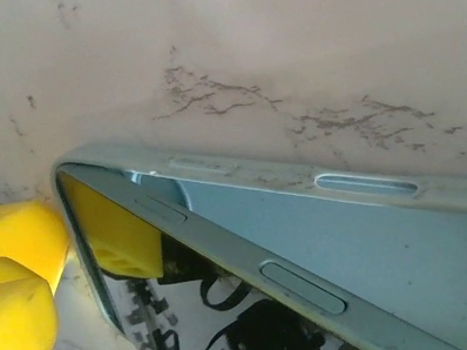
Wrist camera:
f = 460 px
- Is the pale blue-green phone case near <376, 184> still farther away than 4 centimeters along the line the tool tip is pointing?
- nope
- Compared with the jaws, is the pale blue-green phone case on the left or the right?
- right
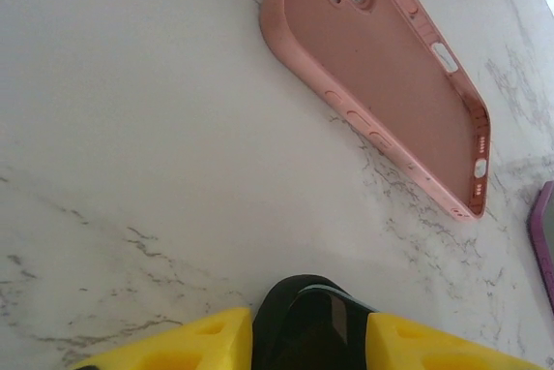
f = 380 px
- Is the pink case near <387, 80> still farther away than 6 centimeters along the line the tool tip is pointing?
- yep
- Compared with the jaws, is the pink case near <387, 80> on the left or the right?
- right
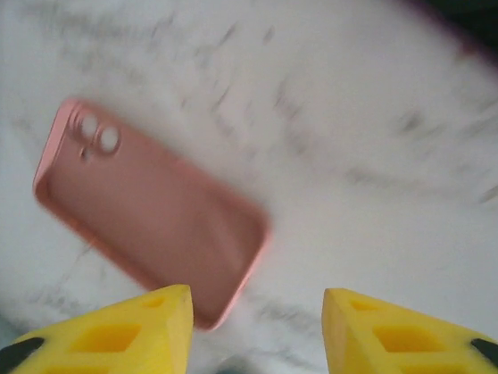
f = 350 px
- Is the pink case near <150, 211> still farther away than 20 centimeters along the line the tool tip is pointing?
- nope
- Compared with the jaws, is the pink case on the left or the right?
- left
